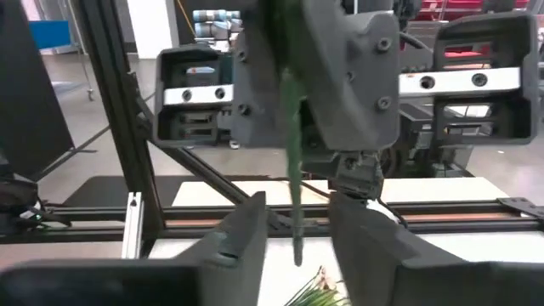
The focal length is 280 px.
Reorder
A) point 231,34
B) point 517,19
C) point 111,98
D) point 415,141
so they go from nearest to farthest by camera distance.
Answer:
1. point 517,19
2. point 111,98
3. point 415,141
4. point 231,34

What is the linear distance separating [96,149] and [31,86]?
28.15 inches

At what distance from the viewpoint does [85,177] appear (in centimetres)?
219.8

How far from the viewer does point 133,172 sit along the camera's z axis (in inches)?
16.57

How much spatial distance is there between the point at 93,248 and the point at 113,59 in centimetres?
33.0

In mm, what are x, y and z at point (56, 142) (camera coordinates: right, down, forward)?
(-1941, -106, 2430)

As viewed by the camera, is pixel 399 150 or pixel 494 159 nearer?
pixel 399 150

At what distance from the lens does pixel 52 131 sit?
2.388 metres

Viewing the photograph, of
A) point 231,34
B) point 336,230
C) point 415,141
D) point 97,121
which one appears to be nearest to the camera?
point 336,230

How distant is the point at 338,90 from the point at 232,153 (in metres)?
2.495

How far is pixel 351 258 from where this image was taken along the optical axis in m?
0.082

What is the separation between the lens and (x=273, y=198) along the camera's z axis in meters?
0.589

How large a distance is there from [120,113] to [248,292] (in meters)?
0.378

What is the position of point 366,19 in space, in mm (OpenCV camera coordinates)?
(37, -53, 109)

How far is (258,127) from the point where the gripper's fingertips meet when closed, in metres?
0.036

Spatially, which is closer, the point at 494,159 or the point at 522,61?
the point at 522,61

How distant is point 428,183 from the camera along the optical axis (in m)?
0.641

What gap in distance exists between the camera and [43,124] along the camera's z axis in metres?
2.292

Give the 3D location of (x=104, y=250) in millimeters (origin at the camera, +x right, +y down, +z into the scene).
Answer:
(-292, 165, 468)

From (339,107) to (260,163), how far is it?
7.549 feet

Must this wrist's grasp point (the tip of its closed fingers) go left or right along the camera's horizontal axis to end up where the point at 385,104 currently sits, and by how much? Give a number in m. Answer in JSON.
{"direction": "right", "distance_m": 0.034}

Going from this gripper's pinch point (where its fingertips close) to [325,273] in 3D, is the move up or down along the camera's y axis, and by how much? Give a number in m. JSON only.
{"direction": "down", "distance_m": 0.148}

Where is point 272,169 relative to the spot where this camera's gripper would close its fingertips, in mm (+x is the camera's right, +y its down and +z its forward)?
(-20, 110, 2199)

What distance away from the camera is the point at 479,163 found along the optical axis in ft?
7.822

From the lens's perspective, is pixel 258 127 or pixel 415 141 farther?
pixel 415 141

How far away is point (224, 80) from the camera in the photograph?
15.1 centimetres

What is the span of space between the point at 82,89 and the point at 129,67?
15.374ft
